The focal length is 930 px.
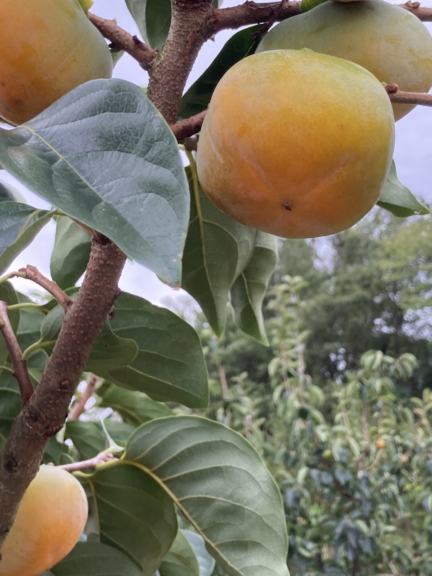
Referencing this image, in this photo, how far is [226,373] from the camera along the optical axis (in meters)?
19.3

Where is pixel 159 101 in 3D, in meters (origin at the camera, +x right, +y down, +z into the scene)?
(-0.04, -0.12, 0.57)

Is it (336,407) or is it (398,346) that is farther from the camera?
(398,346)

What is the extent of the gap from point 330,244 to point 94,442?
73.3 ft

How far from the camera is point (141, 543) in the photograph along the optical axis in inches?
35.8

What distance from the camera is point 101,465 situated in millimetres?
870

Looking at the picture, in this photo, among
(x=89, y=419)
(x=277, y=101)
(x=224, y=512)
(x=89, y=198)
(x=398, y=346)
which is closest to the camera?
(x=89, y=198)

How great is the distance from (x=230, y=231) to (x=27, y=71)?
240 mm

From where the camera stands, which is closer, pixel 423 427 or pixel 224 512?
pixel 224 512

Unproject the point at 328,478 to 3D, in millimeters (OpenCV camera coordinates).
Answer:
(703, 1179, 5912)

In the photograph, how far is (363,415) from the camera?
6940 mm

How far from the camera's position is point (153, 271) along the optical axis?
1.17 feet

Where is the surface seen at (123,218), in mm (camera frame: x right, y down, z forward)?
(-38, -29, 380)

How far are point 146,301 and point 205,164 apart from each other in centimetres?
25

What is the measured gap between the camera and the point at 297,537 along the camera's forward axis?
5.79 m

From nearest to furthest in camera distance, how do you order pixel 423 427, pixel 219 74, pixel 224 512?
pixel 219 74, pixel 224 512, pixel 423 427

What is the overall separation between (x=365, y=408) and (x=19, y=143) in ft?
22.4

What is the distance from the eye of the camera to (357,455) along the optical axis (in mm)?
6092

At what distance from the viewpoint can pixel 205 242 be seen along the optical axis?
73 centimetres

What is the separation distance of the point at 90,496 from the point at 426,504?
5.86 meters

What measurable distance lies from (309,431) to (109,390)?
5093mm

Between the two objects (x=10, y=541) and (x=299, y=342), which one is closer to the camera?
(x=10, y=541)

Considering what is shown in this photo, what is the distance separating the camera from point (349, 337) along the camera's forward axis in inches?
872
